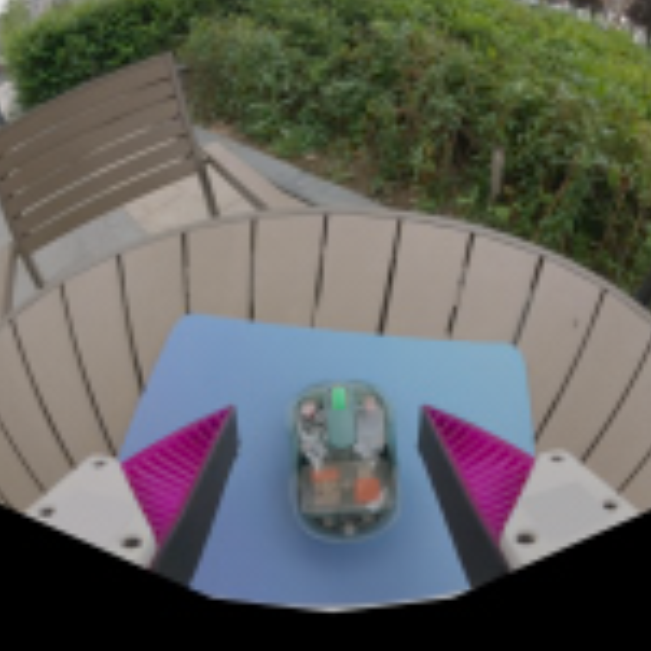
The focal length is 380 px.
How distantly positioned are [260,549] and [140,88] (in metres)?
0.838

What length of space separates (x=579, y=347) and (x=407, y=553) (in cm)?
20.4

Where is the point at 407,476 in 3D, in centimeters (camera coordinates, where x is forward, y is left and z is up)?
(20.8, -4.7, -9.1)

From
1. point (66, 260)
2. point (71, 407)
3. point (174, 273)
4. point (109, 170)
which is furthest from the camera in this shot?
point (66, 260)

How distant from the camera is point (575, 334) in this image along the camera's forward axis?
0.260 meters

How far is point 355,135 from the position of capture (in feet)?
5.527

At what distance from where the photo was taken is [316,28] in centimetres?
172.4

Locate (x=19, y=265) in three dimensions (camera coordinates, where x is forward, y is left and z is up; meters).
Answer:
(1.512, 1.666, 0.246)

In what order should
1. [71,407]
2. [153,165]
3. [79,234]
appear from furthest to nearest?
[79,234] → [153,165] → [71,407]

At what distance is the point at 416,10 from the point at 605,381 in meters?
2.209

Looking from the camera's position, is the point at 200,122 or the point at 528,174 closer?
the point at 528,174

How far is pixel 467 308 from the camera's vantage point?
285mm

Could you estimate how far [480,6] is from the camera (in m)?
1.547

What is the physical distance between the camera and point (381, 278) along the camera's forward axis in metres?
0.309

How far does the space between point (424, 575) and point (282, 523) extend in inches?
3.39

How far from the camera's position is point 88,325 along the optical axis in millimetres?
288

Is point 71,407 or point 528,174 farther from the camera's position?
point 528,174

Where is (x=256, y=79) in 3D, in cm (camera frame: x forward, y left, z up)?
(178.3, 40.4, 137.2)

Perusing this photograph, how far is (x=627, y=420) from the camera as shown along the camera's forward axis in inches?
8.18

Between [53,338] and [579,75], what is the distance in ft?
5.612

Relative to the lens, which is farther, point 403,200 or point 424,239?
point 403,200

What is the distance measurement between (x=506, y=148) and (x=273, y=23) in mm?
1764

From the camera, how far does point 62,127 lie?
557 millimetres
